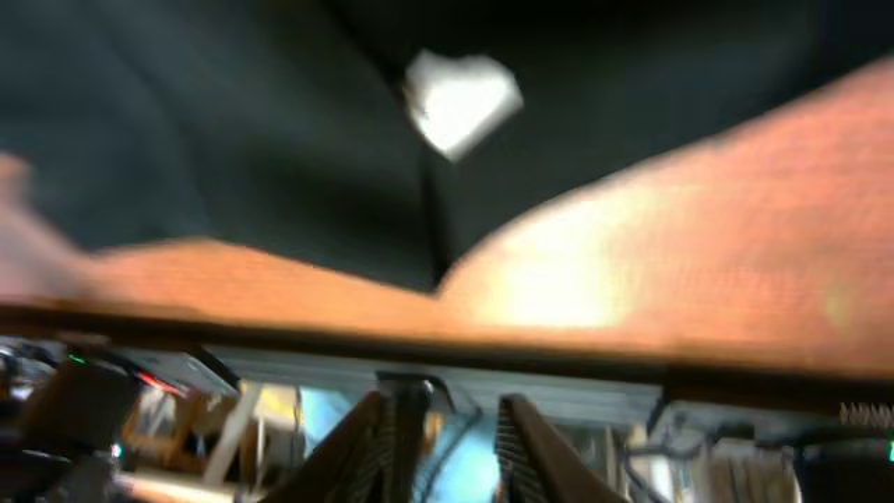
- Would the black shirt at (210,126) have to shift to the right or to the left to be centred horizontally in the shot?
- right
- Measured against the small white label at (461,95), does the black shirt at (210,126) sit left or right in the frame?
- left
